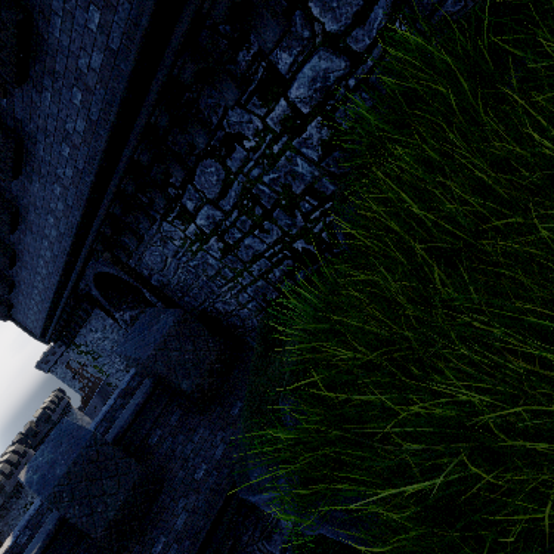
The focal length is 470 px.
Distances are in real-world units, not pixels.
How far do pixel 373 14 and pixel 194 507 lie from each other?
9.08m

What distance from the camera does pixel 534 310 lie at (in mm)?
2714

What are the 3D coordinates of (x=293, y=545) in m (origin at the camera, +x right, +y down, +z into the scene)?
(0.16, 3.79, 7.01)

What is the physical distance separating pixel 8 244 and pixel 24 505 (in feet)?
172

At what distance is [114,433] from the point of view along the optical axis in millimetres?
9376

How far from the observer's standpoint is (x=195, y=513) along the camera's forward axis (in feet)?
31.4

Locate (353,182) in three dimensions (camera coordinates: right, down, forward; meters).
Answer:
(0.72, -0.95, 4.80)

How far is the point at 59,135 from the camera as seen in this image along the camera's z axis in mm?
7430

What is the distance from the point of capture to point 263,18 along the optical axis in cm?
480

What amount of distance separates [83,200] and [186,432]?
17.1 ft

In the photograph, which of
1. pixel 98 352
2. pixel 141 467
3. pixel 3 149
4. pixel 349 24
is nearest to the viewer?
pixel 349 24

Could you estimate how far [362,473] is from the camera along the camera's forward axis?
3295 millimetres

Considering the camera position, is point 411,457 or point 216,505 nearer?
point 411,457

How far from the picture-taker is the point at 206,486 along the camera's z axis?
9817mm

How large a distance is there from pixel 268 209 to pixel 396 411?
4702 millimetres

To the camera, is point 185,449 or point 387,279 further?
point 185,449

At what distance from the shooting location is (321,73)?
204 inches

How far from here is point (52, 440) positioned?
8.96 metres

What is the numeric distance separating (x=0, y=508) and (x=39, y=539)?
5449cm

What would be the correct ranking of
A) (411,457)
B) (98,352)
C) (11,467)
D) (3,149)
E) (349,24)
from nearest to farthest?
(411,457)
(349,24)
(3,149)
(98,352)
(11,467)

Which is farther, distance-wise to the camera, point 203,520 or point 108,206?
point 203,520

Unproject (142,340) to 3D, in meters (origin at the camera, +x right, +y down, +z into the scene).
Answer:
(-2.96, 1.36, 9.98)

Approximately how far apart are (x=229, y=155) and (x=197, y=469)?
258 inches
